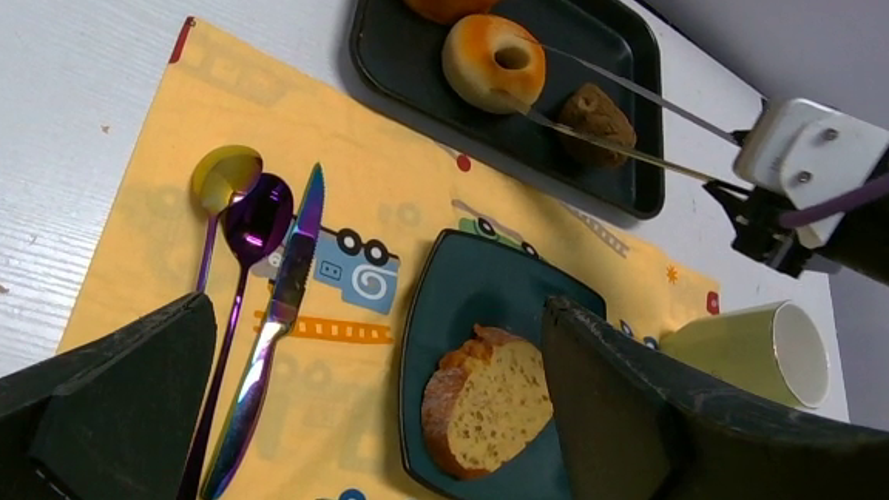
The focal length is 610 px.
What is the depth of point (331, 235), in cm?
40.3
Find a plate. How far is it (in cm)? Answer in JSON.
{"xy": [479, 281], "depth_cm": 43.8}
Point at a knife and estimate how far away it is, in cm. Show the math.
Position in the image: (301, 246)
Edge pixels: (216, 498), (324, 186)
Apparent span = √((324 - 216)² + (498 - 186)²) = 330 px
Real span ≈ 20.0 cm
Distance from the camera = focal length · real span / apparent span = 610 · 20.0 / 330 = 37.0 cm
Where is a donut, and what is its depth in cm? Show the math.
Position in the image: (493, 57)
Edge pixels: (443, 47), (544, 81)
Apparent span = √((544 - 443)² + (81 - 47)²) = 107 px
Real span ≈ 9.0 cm
Distance from the camera = focal length · real span / apparent span = 610 · 9.0 / 107 = 51.3 cm
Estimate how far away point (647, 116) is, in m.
0.616
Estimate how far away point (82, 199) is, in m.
0.330
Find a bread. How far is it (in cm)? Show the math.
Position in the image: (486, 400)
Edge pixels: (442, 361), (526, 445)
Apparent span = √((526 - 442)² + (445 - 361)²) = 119 px
Real span ≈ 7.8 cm
Distance from the camera = focal length · real span / apparent span = 610 · 7.8 / 119 = 40.0 cm
